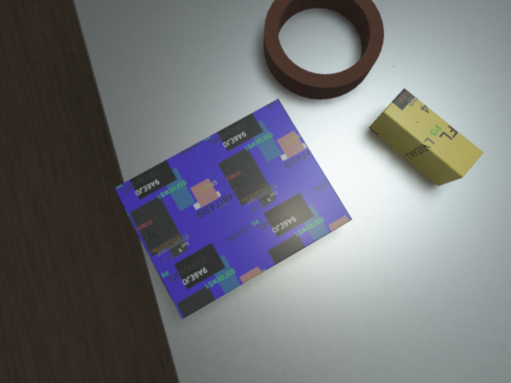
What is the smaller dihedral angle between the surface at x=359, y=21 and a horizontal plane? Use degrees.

90 degrees

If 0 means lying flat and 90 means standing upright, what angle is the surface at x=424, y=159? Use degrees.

90 degrees

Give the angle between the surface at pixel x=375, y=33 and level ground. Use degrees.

0 degrees

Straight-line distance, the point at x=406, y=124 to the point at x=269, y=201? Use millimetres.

119 mm

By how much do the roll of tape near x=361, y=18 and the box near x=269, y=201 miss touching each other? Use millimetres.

23 mm

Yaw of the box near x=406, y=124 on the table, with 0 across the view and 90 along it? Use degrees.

42 degrees

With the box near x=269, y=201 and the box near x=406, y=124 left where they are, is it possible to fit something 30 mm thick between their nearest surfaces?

Yes

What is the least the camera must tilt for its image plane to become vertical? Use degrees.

81 degrees

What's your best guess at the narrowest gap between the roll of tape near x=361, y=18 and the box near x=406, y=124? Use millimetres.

31 mm

